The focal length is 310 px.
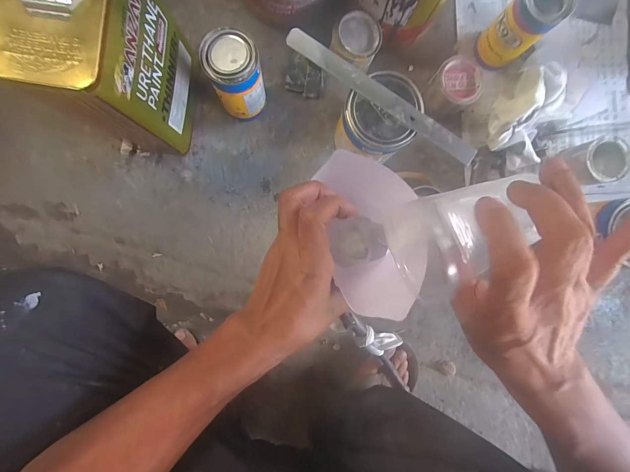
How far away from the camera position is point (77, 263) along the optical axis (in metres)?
0.555

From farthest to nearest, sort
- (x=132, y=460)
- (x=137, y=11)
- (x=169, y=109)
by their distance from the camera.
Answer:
1. (x=169, y=109)
2. (x=137, y=11)
3. (x=132, y=460)

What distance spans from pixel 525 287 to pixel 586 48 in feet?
2.211

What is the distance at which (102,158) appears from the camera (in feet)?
1.731

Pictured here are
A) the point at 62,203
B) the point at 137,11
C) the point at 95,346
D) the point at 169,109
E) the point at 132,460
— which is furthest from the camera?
the point at 62,203

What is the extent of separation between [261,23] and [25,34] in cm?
34.7

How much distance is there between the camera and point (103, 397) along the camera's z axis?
24.7 cm

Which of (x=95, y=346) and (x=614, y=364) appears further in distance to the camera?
(x=614, y=364)

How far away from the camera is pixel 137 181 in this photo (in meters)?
0.527

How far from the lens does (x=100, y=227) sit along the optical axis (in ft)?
1.756

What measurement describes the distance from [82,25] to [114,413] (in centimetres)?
33.0

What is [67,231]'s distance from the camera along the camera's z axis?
53.6 centimetres

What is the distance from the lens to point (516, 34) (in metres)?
0.465

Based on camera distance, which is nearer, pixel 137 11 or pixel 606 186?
pixel 137 11

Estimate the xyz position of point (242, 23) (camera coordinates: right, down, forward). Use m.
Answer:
(-0.123, -0.362, 0.525)

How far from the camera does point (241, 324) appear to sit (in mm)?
257

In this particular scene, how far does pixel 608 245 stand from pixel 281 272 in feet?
0.706

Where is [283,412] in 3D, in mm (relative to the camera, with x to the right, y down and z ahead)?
(-60, 331, 580)

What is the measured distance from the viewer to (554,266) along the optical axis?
0.563 feet

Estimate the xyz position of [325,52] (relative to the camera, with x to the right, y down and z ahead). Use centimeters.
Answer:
(1.3, -24.1, 40.6)

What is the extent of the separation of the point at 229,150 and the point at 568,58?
630 millimetres

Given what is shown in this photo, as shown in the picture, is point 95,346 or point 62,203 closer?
point 95,346

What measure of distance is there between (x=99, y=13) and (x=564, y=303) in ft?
1.410
